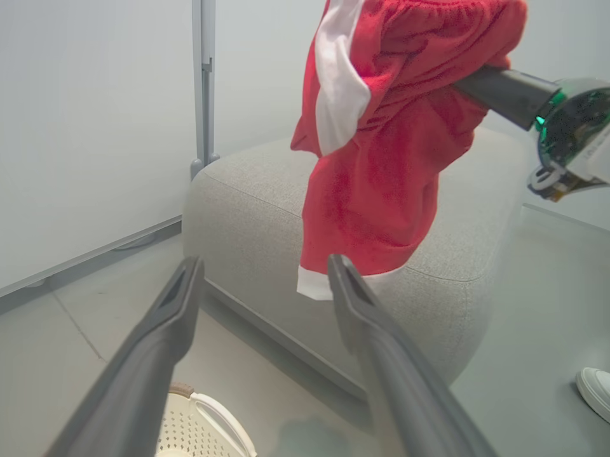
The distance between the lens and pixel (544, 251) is 1.11 m.
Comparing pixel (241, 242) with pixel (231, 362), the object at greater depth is pixel (231, 362).
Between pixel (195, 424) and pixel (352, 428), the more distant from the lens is pixel (352, 428).
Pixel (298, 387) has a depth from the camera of 0.58 m.
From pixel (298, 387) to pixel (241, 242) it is 0.29 m.
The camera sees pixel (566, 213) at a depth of 1.23 m.
